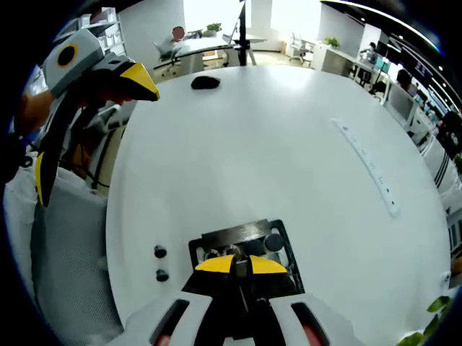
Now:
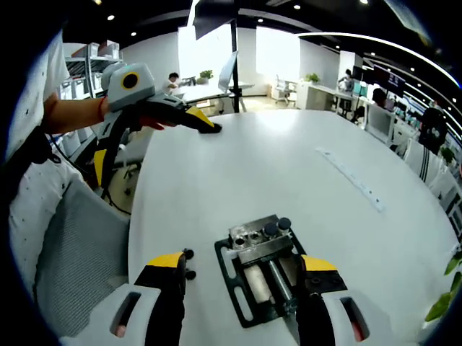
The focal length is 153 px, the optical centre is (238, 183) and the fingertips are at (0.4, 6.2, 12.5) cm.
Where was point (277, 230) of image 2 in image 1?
[263, 251]
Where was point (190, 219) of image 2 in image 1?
[172, 210]
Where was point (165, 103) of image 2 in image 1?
[108, 68]
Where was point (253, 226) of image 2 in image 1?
[234, 236]
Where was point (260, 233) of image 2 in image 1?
[239, 250]
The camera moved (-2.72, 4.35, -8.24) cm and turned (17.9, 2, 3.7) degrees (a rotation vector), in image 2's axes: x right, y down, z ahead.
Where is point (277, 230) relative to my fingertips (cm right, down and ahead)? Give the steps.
In image 1: (263, 251)
Lens distortion: small
Without the rotation = (263, 251) rotated by (-17.9, -2, -3.7) degrees = (269, 317)
Parallax in y = 317 − 230 = 87 px
Pixels from centre = 317 − 183 = 134 px
Depth = (focal length × move down − pixels from centre × move ahead) / parallax = (153 × 4.35 − 134 × (-8.24)) / 87 = (665.55 − (-1104.16)) / 87 = 1769.71 / 87 = 20.3 cm
Right of the camera ≈ 5.5 cm
Down from the camera ≈ 6.5 cm
From the fingertips = (right, down, depth) − fingertips = (5.5, 6.5, 20.3) − (0.4, 6.2, 12.5) = (5.1, 0.3, 7.8) cm
Between the fingers? no
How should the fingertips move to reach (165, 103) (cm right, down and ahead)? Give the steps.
In image 1: (108, 68)
Lens distortion: too large to triangulate
Depth ≈ 16.7 cm
Right of the camera ≈ -9.7 cm
Down from the camera ≈ -10.7 cm
From the fingertips = (right, down, depth) − fingertips = (-9.7, -10.7, 16.7) − (0.4, 6.2, 12.5) = (-10.1, -16.9, 4.2) cm
Between the fingers? no
